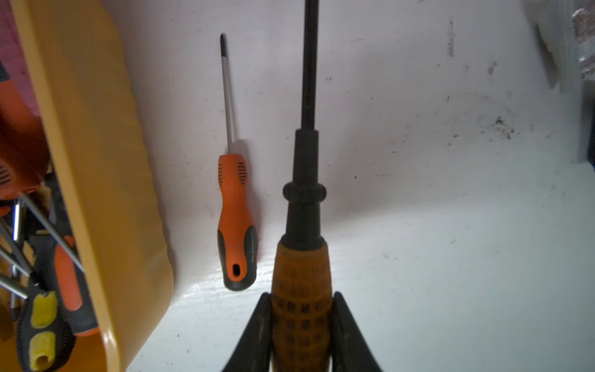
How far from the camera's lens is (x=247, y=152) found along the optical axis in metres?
0.14

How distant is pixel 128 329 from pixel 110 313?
14 millimetres

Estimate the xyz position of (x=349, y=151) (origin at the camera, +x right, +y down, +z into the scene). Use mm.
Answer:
(36, -21, 145)

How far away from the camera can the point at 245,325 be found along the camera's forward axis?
0.531 ft

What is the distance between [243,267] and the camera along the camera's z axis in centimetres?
13.0

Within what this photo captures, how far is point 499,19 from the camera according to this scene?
136mm

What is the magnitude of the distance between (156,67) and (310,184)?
0.14 m

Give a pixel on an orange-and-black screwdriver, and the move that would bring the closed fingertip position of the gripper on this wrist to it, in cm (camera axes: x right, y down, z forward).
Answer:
(236, 222), offset (-3.9, -2.8, 3.6)

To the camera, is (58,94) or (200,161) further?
(200,161)

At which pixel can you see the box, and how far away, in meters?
(96, 129), 0.098 meters

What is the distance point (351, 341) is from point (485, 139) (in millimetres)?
160

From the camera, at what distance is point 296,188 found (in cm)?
7.7

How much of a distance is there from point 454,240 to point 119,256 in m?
0.21

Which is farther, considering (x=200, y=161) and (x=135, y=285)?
(x=200, y=161)

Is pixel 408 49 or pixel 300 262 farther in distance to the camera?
pixel 408 49

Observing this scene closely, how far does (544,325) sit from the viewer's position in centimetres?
16.4

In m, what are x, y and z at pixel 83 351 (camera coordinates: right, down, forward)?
(-0.136, 0.099, 0.132)

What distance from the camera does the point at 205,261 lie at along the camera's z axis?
0.508 feet

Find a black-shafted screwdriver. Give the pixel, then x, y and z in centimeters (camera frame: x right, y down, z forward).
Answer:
(302, 290), at (0.2, 3.4, 7.3)

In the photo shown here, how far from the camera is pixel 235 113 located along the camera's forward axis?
14.1 centimetres
